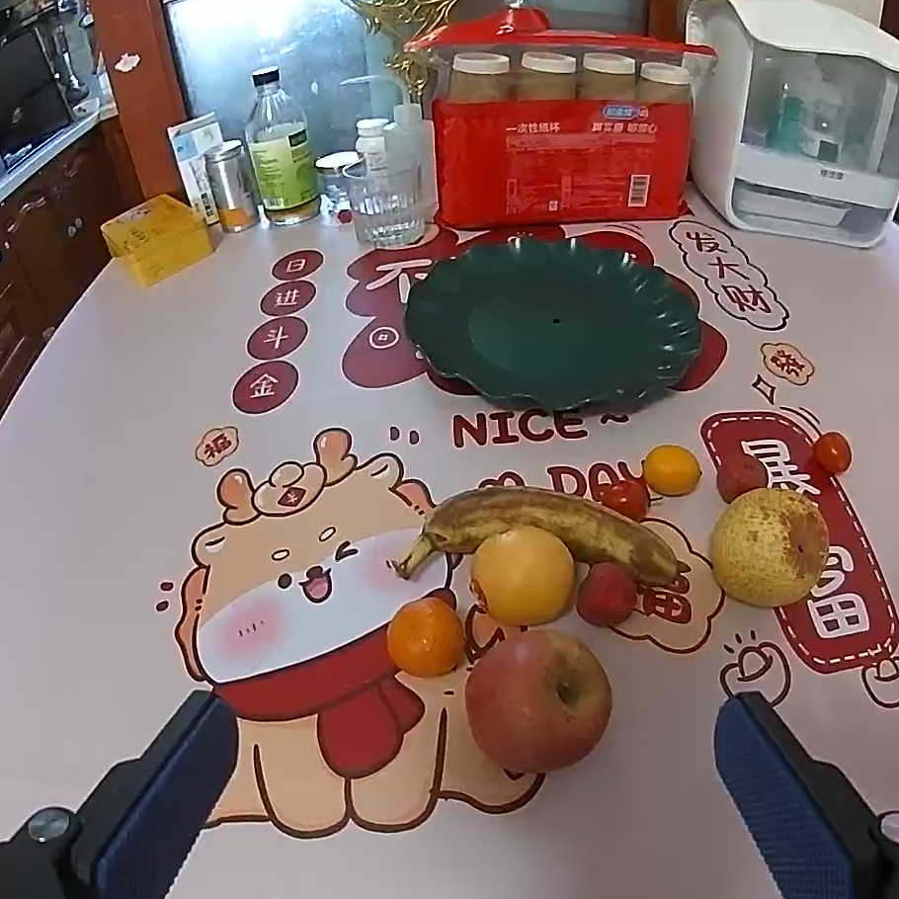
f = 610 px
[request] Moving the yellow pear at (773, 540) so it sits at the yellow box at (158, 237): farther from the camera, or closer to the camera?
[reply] farther
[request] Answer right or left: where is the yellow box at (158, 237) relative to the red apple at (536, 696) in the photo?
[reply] left
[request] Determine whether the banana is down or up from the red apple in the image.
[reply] up
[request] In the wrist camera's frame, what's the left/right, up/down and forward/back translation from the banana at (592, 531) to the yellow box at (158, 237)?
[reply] 42.4 centimeters to the left / 33.6 centimeters up / 24.1 centimeters forward
